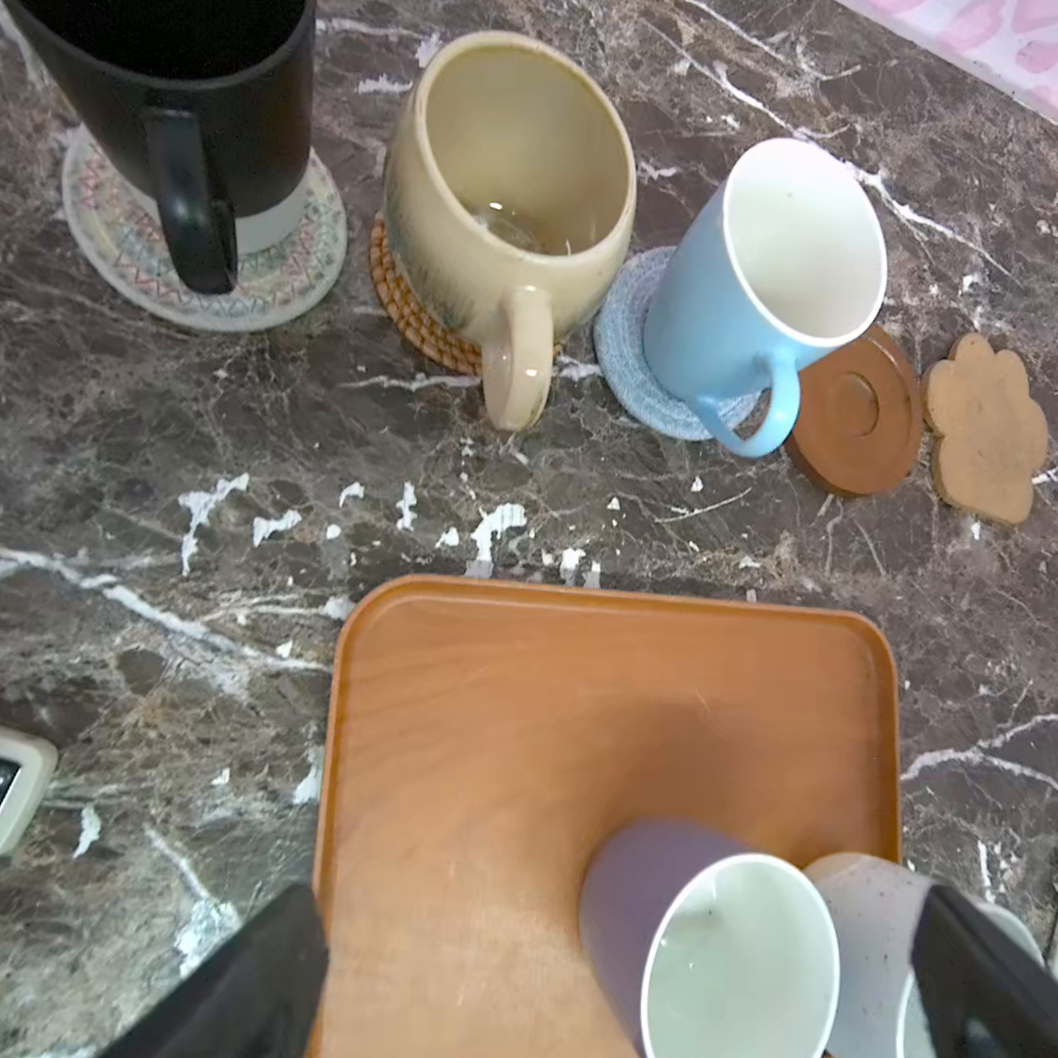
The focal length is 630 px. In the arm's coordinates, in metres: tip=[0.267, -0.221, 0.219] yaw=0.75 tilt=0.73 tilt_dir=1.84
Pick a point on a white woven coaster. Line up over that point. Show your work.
White woven coaster: at (282, 274)
Going straight down, the gripper lands at: (428, 758)
Error right in the image ≈ -0.073 m
Error up in the image ≈ 0.200 m
Image right, in the arm's axes = (cos(yaw), sin(yaw)) = (cos(0.75), sin(0.75)) = (0.732, 0.682)
Image up, in the arm's axes = (-sin(yaw), cos(yaw)) = (-0.682, 0.732)
Move = error right × image right + error up × image up = -0.073 × (0.732, 0.682) + 0.200 × (-0.682, 0.732) = (-0.190, 0.097) m
New position = tip + move = (0.267, -0.221) + (-0.190, 0.097) = (0.077, -0.124) m
Length of the move = √((-0.190)² + 0.097²) = 0.213 m
Lined up already (within 0.02 m)? 0.213 ≥ 0.02, so no
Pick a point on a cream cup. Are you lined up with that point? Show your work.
Cream cup: at (507, 175)
Going straight down, the gripper lands at: (428, 758)
Error right in the image ≈ 0.019 m
Error up in the image ≈ 0.250 m
Image right, in the arm's axes = (cos(yaw), sin(yaw)) = (cos(0.75), sin(0.75)) = (0.732, 0.682)
Image up, in the arm's axes = (-sin(yaw), cos(yaw)) = (-0.682, 0.732)
Move = error right × image right + error up × image up = 0.019 × (0.732, 0.682) + 0.250 × (-0.682, 0.732) = (-0.157, 0.196) m
New position = tip + move = (0.267, -0.221) + (-0.157, 0.196) = (0.110, -0.025) m
Length of the move = √((-0.157)² + 0.196²) = 0.251 m
Lined up (within 0.02 m)? 0.251 ≥ 0.02, so no
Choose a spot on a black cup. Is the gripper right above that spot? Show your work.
Black cup: at (193, 105)
Going straight down, the gripper lands at: (428, 758)
Error right in the image ≈ -0.089 m
Error up in the image ≈ 0.192 m
Image right, in the arm's axes = (cos(yaw), sin(yaw)) = (cos(0.75), sin(0.75)) = (0.732, 0.682)
Image up, in the arm's axes = (-sin(yaw), cos(yaw)) = (-0.682, 0.732)
Move = error right × image right + error up × image up = -0.089 × (0.732, 0.682) + 0.192 × (-0.682, 0.732) = (-0.196, 0.080) m
New position = tip + move = (0.267, -0.221) + (-0.196, 0.080) = (0.071, -0.141) m
Length of the move = √((-0.196)² + 0.080²) = 0.212 m
Lined up (within 0.02 m)? 0.212 ≥ 0.02, so no
